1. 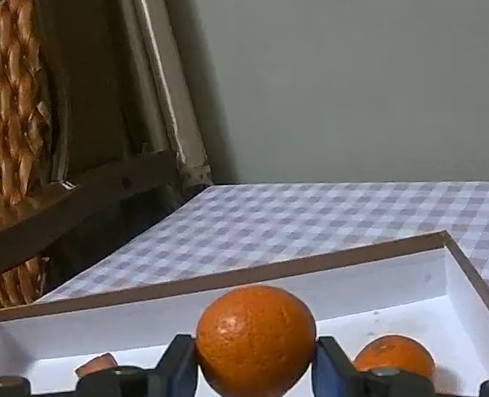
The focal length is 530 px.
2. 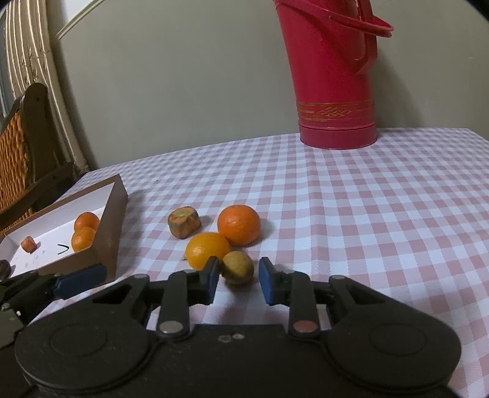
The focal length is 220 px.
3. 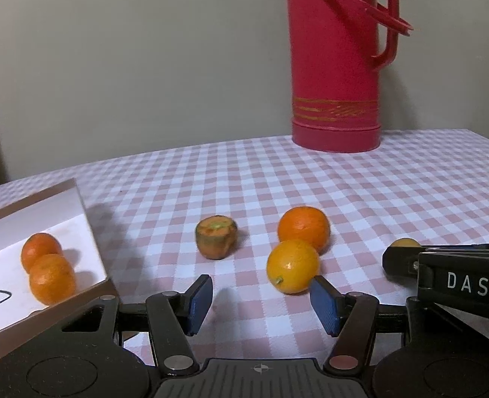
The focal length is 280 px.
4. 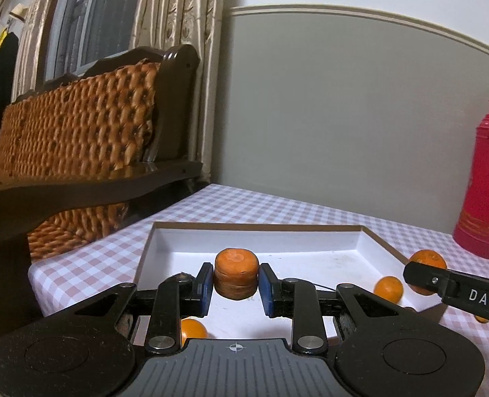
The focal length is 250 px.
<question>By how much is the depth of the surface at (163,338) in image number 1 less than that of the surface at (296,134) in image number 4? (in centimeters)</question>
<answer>30.0</answer>
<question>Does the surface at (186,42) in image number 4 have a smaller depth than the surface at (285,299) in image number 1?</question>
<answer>nope</answer>
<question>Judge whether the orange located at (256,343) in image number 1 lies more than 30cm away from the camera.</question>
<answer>nope</answer>
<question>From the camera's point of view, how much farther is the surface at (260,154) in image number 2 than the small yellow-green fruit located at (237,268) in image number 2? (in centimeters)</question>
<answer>24.3</answer>
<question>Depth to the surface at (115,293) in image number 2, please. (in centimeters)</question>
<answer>7.5</answer>
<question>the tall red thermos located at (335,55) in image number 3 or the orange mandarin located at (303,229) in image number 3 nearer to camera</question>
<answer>orange mandarin</answer>
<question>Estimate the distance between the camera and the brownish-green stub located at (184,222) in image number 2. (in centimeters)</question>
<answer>22.3</answer>
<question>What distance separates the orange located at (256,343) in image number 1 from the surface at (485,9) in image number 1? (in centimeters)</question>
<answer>47.4</answer>
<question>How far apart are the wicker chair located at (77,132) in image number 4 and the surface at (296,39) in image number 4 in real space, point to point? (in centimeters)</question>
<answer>71.9</answer>
